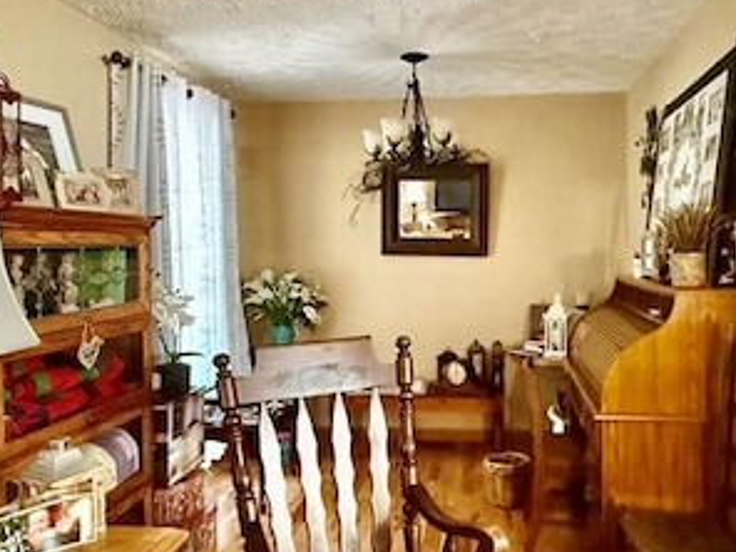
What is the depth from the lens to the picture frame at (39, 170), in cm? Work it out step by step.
Edge pixels: (25, 142), (29, 203)
Physical size across the line of sight ≈ 21.3 cm
Size in pixels = √((29 - 25)² + (203 - 142)²) = 61 px
Focal length ≈ 600 px
Distance from the camera = focal length × physical size / size in pixels = 600 × 21.3 / 61 = 209.5 cm
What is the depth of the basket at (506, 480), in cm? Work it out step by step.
Edge pixels: (506, 451), (506, 510)
Physical size across the line of sight ≈ 30.7 cm
Size in pixels = 510 - 451 = 59 px
Distance from the camera = focal length × physical size / size in pixels = 600 × 30.7 / 59 = 312.2 cm
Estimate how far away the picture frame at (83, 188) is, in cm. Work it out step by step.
Edge pixels: (54, 188), (112, 191)
Physical size across the line of sight ≈ 20.7 cm
Size in pixels = √((112 - 54)² + (191 - 188)²) = 58 px
Distance from the camera = focal length × physical size / size in pixels = 600 × 20.7 / 58 = 214.1 cm
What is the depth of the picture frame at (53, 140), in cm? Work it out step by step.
Edge pixels: (34, 98), (50, 174)
Physical size across the line of sight ≈ 29.8 cm
Size in pixels = √((50 - 34)² + (174 - 98)²) = 78 px
Distance from the camera = focal length × physical size / size in pixels = 600 × 29.8 / 78 = 229.2 cm
